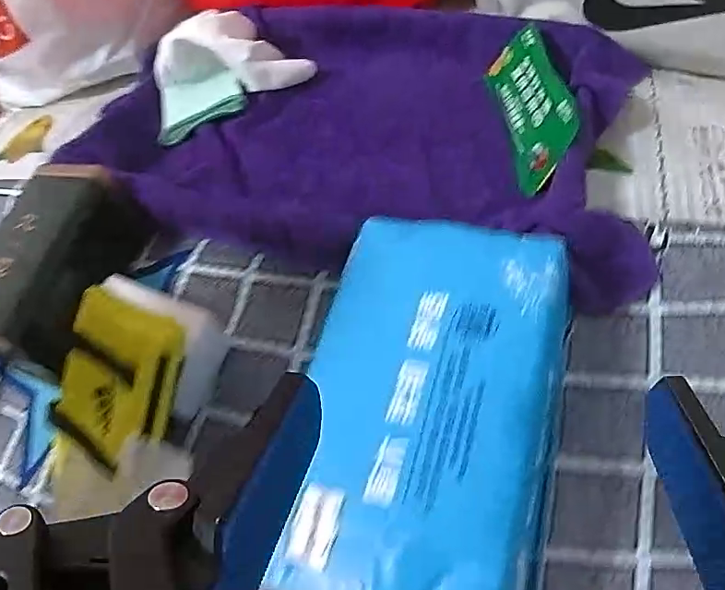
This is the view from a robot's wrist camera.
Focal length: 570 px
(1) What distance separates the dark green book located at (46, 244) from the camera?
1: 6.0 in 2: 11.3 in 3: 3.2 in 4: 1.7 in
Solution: 2
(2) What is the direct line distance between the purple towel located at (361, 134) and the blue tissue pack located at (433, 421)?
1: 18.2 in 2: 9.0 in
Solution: 2
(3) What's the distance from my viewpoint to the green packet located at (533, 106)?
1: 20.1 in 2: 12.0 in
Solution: 2
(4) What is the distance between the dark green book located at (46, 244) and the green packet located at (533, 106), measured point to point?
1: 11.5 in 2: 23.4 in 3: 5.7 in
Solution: 1
